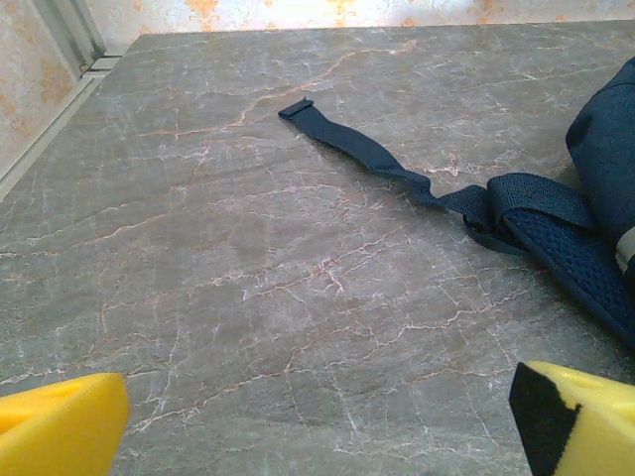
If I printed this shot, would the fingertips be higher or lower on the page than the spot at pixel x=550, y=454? higher
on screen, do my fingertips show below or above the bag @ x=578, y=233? below
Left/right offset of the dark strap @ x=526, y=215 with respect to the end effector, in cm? right 9.7 centimeters
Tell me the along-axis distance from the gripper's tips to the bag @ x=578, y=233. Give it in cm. 9.2 centimeters
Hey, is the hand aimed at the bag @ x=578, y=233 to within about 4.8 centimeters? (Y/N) N
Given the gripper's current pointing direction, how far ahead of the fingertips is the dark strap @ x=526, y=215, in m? 0.099 meters
